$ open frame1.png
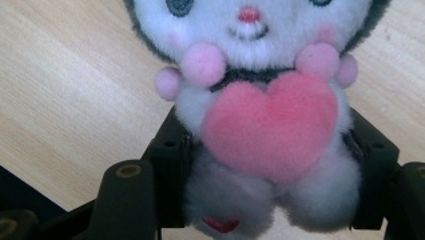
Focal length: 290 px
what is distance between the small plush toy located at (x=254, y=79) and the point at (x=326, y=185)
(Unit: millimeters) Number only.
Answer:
32
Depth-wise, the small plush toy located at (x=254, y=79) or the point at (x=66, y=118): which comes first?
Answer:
small plush toy located at (x=254, y=79)
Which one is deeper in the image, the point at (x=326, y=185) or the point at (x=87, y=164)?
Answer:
point at (x=87, y=164)
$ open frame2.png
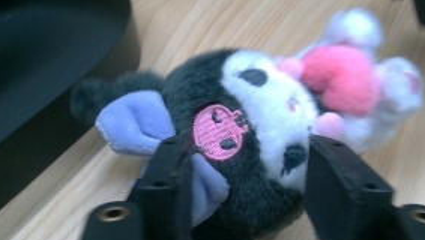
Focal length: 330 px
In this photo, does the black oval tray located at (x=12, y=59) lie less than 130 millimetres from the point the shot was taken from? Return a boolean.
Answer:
False
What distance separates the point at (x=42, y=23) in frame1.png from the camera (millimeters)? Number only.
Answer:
190
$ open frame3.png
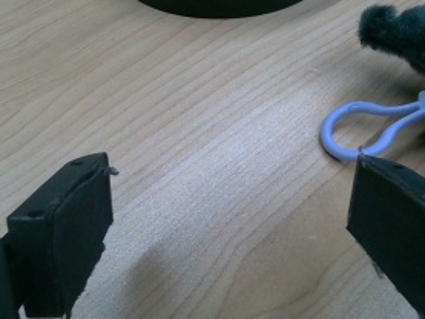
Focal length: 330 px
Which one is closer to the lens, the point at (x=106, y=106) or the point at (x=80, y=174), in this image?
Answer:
point at (x=80, y=174)
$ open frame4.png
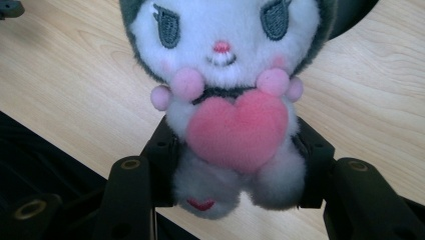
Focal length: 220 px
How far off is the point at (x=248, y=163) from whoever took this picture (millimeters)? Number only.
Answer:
71
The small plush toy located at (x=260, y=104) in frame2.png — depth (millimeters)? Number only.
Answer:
98
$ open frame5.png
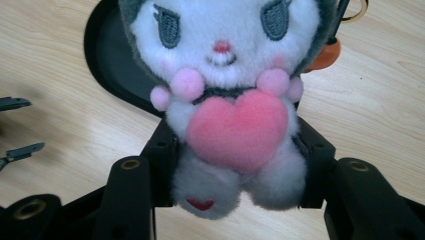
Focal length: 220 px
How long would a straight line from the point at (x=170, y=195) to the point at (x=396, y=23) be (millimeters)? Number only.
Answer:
371
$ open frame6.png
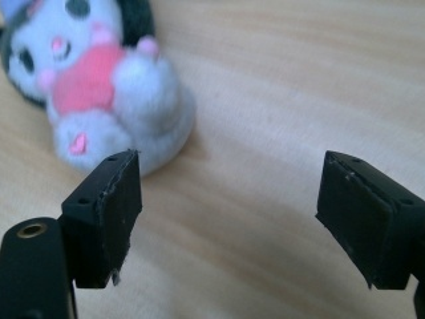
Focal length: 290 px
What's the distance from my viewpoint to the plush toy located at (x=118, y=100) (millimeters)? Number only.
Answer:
95
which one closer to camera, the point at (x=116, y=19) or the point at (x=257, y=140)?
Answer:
point at (x=116, y=19)
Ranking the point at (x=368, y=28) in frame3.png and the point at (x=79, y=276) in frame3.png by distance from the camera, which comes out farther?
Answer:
point at (x=368, y=28) in frame3.png
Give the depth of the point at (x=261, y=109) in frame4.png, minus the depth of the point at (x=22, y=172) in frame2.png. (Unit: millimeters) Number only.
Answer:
-72
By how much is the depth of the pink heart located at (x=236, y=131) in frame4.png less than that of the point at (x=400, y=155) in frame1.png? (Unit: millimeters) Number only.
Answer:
107
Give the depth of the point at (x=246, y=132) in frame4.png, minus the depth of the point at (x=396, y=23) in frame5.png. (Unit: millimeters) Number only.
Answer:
-222
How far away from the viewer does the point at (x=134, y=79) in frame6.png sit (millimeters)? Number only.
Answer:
92
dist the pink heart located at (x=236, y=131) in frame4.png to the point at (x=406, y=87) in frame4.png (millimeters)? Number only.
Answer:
245
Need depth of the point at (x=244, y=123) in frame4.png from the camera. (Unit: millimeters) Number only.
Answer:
68
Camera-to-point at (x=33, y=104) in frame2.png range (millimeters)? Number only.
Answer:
178
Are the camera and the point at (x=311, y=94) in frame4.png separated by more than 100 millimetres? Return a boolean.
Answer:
True
